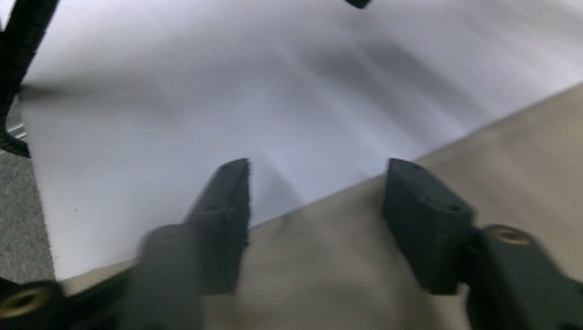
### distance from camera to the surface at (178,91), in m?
0.177 m

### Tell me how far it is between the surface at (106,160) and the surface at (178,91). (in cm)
5.5 cm

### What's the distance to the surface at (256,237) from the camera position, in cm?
12.3 cm

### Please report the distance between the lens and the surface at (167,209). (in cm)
14.3 cm

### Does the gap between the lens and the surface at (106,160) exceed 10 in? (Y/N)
N

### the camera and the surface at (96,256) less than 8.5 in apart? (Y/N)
Y

